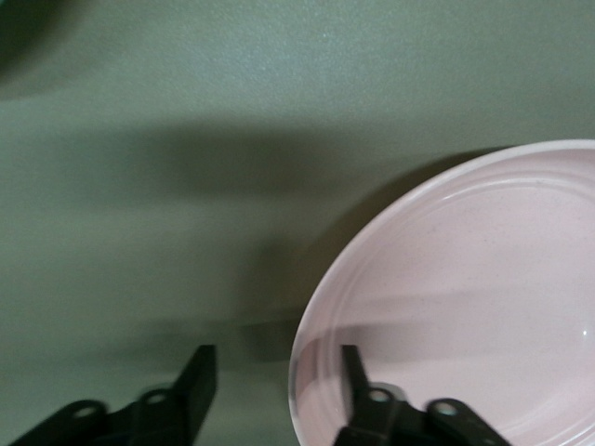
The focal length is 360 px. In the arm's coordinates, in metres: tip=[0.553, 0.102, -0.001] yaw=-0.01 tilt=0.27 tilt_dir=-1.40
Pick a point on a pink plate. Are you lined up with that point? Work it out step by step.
Pink plate: at (461, 295)
Where the gripper would land: (277, 354)
Offset right in the picture: about 0.084 m
Offset up in the picture: about 0.029 m
Picture right, in the arm's axes = (cos(yaw), sin(yaw)) = (cos(-0.01), sin(-0.01)) = (1.000, -0.010)
Picture up, in the arm's axes = (-sin(yaw), cos(yaw)) = (0.010, 1.000)
Move = offset right * picture right + offset up * picture up = 0.084 * (1.000, -0.010) + 0.029 * (0.010, 1.000) = (0.084, 0.028) m
Target = tip + move = (0.553, 0.102) + (0.084, 0.028) = (0.637, 0.130) m
Length of the move = sqrt(0.084^2 + 0.028^2) = 0.089 m
Lined up (within 0.02 m)? 0.089 >= 0.02, so no
